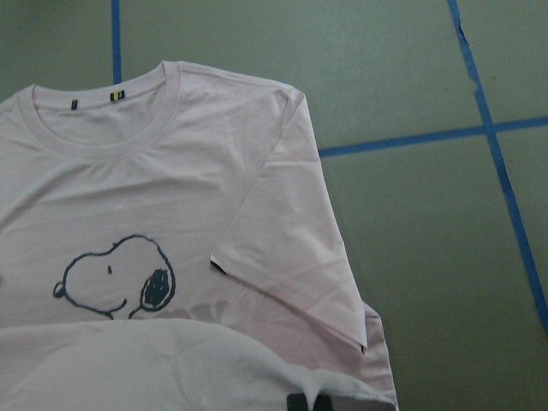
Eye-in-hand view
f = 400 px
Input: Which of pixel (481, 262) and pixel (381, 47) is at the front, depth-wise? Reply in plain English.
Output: Going with pixel (481, 262).
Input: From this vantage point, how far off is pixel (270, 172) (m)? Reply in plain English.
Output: Around 0.417 m.
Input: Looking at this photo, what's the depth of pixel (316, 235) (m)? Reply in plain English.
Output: Somewhere near 0.397 m.
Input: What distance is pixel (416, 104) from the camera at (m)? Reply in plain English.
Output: Maybe 0.431 m.
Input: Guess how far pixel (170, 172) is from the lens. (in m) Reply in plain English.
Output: Close to 0.423 m.
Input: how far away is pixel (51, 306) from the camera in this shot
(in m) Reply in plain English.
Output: Around 0.392 m.
